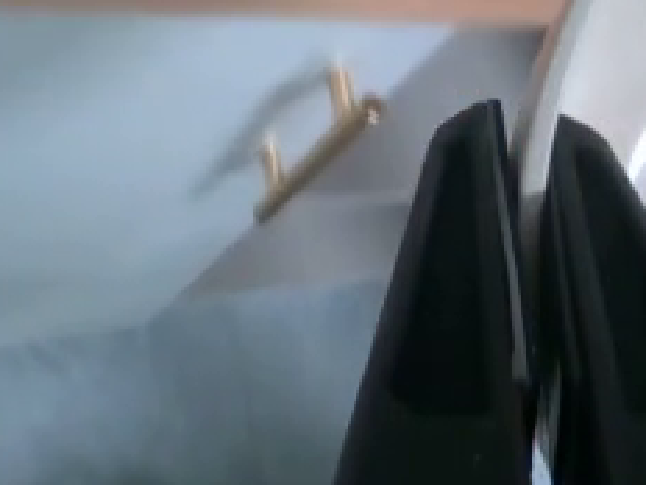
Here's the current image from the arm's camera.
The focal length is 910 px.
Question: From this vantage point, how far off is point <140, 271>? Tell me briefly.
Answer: Roughly 27.0 inches.

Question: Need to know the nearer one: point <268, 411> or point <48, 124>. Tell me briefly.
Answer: Point <48, 124>, I think.

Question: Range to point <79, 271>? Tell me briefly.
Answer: Maybe 25.3 inches.

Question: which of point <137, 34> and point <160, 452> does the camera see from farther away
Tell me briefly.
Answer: Looks like point <160, 452>.

